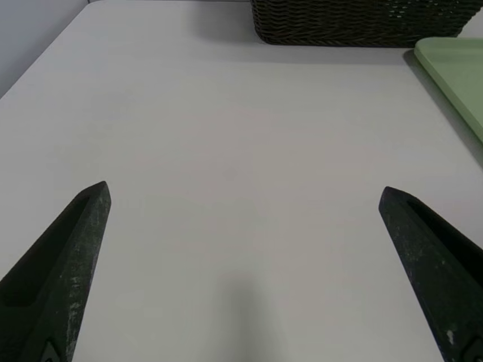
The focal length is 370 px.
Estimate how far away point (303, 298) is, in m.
0.196
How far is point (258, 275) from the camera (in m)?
0.207
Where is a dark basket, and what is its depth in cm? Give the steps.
Pixel: (353, 23)
Edges: (254, 23), (465, 23)
Span in the image = 465 − 254 = 211 px
True span ≈ 23.4 cm
Distance from the camera = focal length × true span / span in the image = 370 × 23.4 / 211 = 41.0 cm
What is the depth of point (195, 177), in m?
0.265
